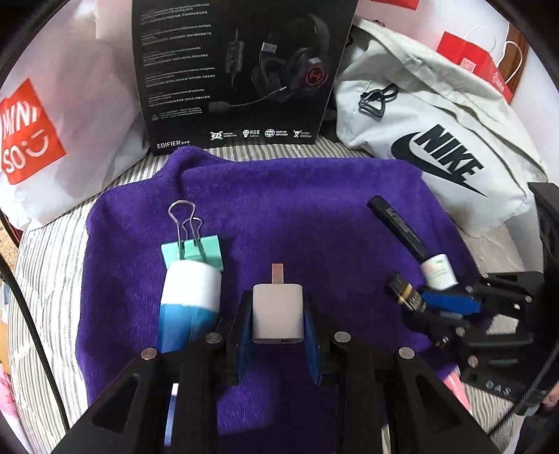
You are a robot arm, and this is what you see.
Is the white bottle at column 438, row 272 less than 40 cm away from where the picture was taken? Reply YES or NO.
YES
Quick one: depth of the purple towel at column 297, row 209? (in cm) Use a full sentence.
Looking through the camera, the purple towel at column 297, row 209 is about 18.9 cm away.
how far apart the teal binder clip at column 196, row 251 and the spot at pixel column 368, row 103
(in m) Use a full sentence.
A straight line from the teal binder clip at column 196, row 251 to the spot at pixel column 368, row 103 would be 0.246 m long.
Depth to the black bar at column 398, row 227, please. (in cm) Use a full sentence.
In camera coordinates, the black bar at column 398, row 227 has a depth of 18.5 cm.
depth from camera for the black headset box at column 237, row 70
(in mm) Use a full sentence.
The camera sees the black headset box at column 237, row 70 at a depth of 156 mm.
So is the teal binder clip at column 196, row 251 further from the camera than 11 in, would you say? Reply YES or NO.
NO
